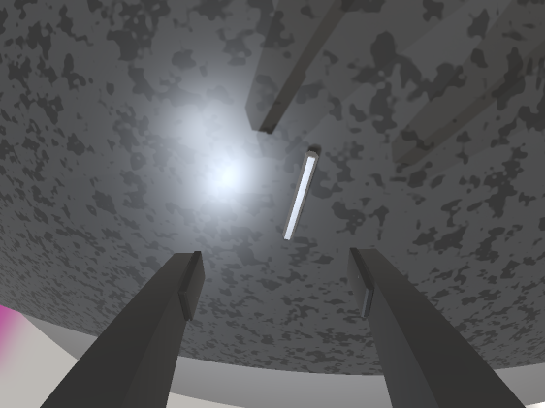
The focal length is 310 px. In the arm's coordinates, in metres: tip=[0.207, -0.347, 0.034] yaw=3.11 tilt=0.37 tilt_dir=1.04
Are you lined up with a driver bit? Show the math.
Driver bit: at (300, 193)
Going straight down, the gripper lands at: (290, 194)
Offset right in the picture: about 0.004 m
Offset up in the picture: about 0.004 m
Picture right, in the arm's axes = (cos(yaw), sin(yaw)) = (cos(3.11), sin(3.11)) = (-1.000, 0.032)
Picture up, in the arm's axes = (-sin(yaw), cos(yaw)) = (-0.032, -1.000)
Move = offset right * picture right + offset up * picture up = 0.004 * (-1.000, 0.032) + 0.004 * (-0.032, -1.000) = (-0.004, -0.004) m
Target = tip + move = (0.207, -0.347) + (-0.004, -0.004) = (0.203, -0.351) m
Length of the move = sqrt((-0.004)^2 + (-0.004)^2) = 0.006 m
Lined up (within 0.02 m)? 0.006 < 0.02, so yes
